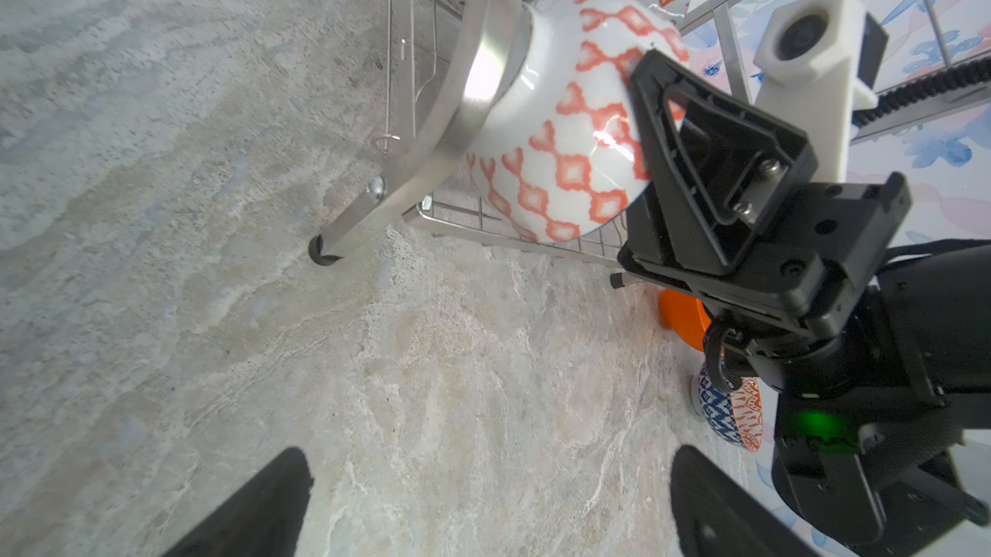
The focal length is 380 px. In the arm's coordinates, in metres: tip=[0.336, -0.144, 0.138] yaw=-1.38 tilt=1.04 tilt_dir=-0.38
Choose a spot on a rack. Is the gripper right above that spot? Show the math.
Rack: at (480, 53)
Spot straight below the gripper: (318, 427)
Gap right in the image ≈ -0.021 m (as if seen from straight overhead; perspective puts the point's pixel right of the landing spot)
Gap up in the image ≈ 0.096 m
Image right, in the arm's axes = (cos(yaw), sin(yaw)) = (cos(-1.38), sin(-1.38)) = (0.190, -0.982)
Image up, in the arm's axes = (-sin(yaw), cos(yaw)) = (0.982, 0.190)
Move = gap right · image right + gap up · image up = -0.021 · (0.190, -0.982) + 0.096 · (0.982, 0.190) = (0.090, 0.039) m
New position = tip + move = (0.336, -0.144) + (0.090, 0.039) = (0.426, -0.105) m
Distance to move = √(0.090² + 0.039²) = 0.098 m
Lined up (within 0.02 m)? 0.098 ≥ 0.02, so no
